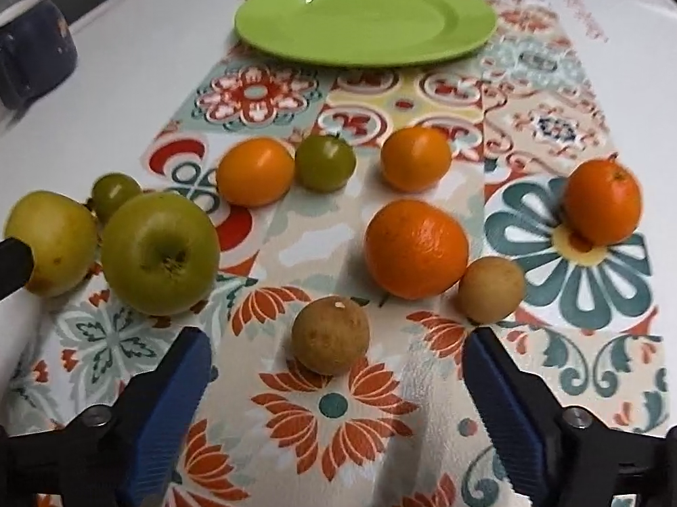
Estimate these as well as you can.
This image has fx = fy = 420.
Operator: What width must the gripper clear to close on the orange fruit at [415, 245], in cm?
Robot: I'd put it at 3.8cm.
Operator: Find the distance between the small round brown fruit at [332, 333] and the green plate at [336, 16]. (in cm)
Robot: Best guess: 29.1cm.
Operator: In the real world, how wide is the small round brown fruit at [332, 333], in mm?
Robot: I'd estimate 26mm.
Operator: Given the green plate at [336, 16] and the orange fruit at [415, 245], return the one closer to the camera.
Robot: The orange fruit, I think.
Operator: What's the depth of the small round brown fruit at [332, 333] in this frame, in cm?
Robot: 13.1cm, roughly.
